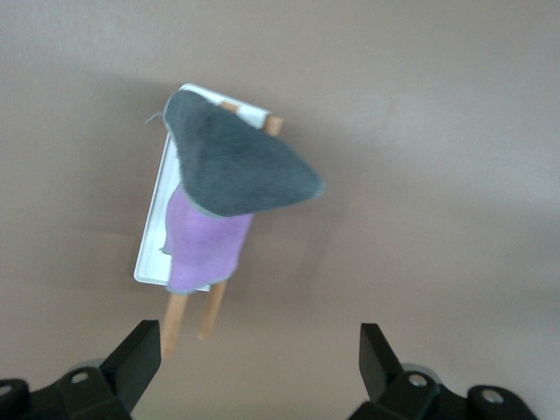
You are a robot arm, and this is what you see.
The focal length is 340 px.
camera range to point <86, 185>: 0.367 meters
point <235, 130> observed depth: 0.263 meters
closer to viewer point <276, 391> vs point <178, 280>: point <178, 280>
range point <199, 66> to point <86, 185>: 0.178 meters
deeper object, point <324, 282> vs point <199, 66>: point <324, 282>
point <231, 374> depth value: 0.522 meters
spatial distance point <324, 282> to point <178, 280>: 0.265 meters
